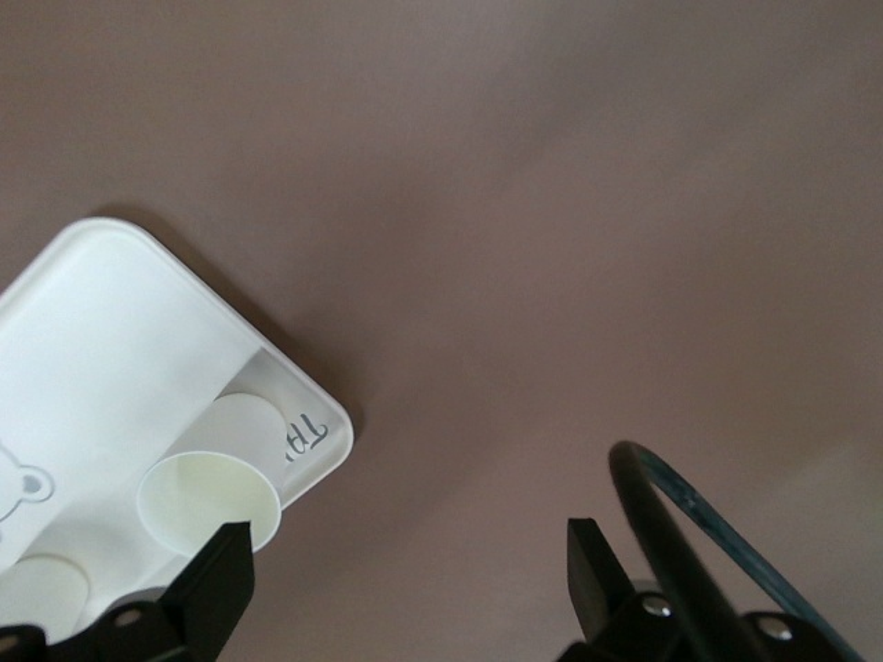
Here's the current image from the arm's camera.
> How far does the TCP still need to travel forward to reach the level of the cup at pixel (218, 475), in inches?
roughly 5.7 in
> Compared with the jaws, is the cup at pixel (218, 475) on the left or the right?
left
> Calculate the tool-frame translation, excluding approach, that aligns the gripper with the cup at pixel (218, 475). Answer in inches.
left: 4.7 in and down: 1.6 in
